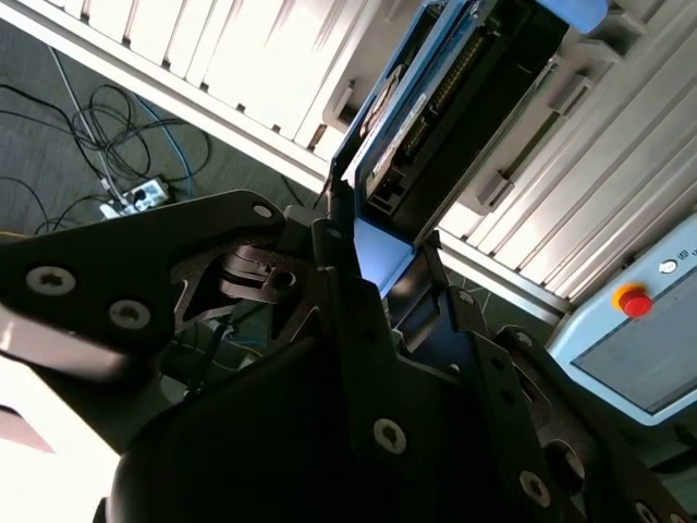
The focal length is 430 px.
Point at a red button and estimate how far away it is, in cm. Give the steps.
Location: (635, 304)
Endpoints: (626, 293), (646, 313)
Size in pixels = sqrt((646 - 626)^2 + (313 - 293)^2) = 28 px
Actual size ≈ 2.9 cm
Depth = focal length * actual size / size in pixels = 430 * 2.9 / 28 = 44.5 cm
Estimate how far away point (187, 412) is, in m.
0.06
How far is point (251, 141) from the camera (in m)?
0.44
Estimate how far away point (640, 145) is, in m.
0.43
